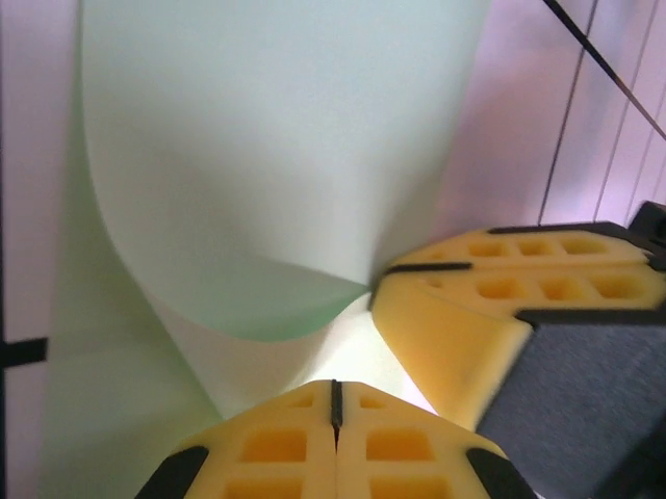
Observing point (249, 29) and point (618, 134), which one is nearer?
point (249, 29)

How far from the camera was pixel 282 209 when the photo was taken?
85 millimetres

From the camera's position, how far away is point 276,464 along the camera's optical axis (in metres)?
0.060

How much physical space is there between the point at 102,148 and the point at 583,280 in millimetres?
99

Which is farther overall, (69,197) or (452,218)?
(452,218)

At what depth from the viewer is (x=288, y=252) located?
0.089 meters

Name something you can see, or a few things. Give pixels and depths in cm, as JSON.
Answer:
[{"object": "sheet", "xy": [281, 146], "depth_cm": 8.1}]

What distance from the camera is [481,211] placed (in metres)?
0.148

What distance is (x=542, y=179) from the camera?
182 mm

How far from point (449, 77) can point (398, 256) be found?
5.2 cm

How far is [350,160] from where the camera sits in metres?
0.095

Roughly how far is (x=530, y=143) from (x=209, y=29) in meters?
0.139

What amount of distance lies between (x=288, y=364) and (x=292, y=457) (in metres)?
0.027

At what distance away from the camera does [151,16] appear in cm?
5.9

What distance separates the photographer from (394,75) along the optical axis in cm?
9.8

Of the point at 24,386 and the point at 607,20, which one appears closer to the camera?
the point at 24,386

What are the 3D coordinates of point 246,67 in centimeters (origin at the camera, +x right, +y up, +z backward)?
(-1.5, 3.2, -7.1)

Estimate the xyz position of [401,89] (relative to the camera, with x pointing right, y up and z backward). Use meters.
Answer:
(0.017, 0.040, -0.101)
